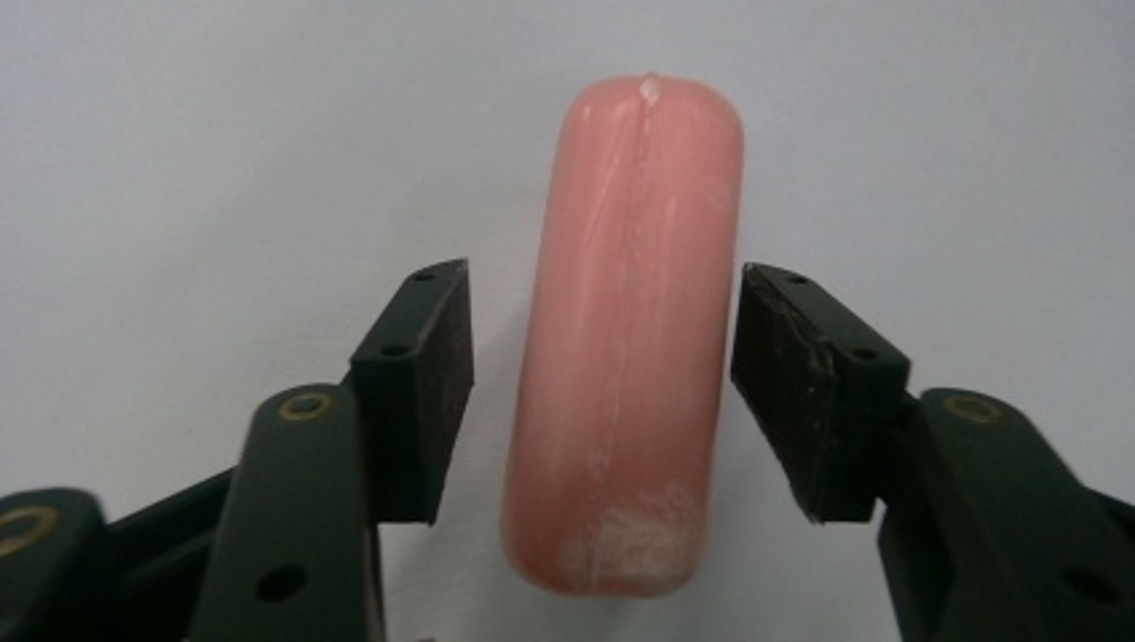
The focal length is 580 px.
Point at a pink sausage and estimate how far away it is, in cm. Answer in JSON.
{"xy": [625, 354], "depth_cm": 8.1}
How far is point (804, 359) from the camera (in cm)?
8.0
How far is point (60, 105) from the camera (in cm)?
13.9
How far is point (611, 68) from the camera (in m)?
0.144
